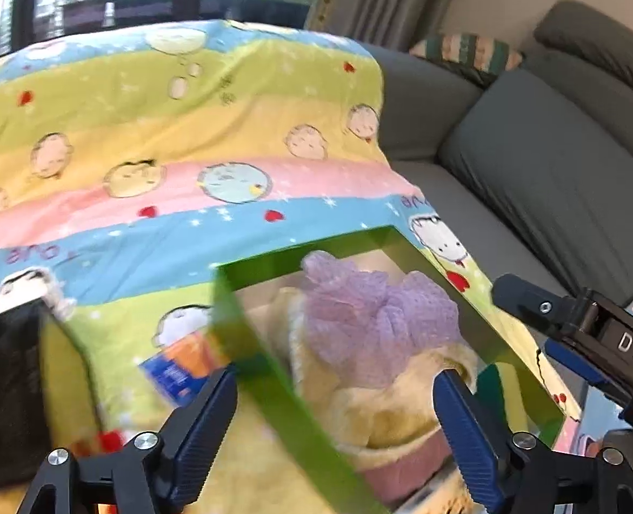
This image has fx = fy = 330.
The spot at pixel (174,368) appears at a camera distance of 22.6cm.
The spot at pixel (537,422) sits 24.1cm from the camera.
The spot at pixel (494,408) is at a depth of 22.8cm.
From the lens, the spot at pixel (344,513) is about 17.9cm away.
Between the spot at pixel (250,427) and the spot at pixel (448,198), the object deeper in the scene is the spot at pixel (448,198).
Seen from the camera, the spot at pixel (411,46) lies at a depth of 98.2cm.
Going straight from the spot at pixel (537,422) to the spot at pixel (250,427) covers 26.8cm.
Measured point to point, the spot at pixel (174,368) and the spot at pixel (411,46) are 120.7cm apart.
